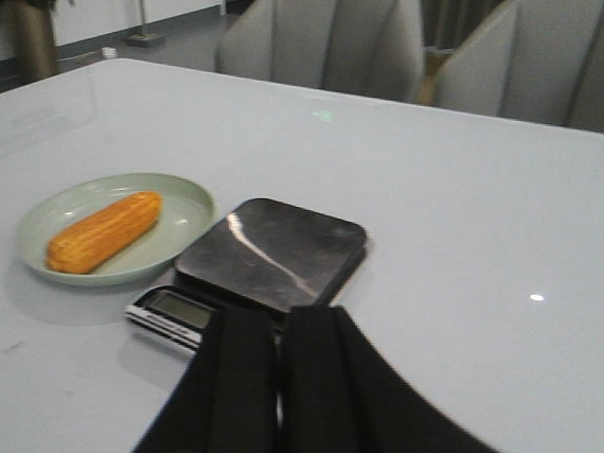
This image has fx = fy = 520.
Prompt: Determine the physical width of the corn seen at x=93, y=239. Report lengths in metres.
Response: 0.043 m or so.

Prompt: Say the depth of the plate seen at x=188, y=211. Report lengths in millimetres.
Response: About 578 mm.

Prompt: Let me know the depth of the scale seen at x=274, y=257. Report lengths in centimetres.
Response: Around 45.3 cm.

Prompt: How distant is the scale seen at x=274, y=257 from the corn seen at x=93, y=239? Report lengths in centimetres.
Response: roughly 17.1 cm

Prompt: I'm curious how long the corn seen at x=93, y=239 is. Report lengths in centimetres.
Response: Probably 13.3 cm.

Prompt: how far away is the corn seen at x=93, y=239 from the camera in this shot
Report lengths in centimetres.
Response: Somewhere near 48.6 cm.

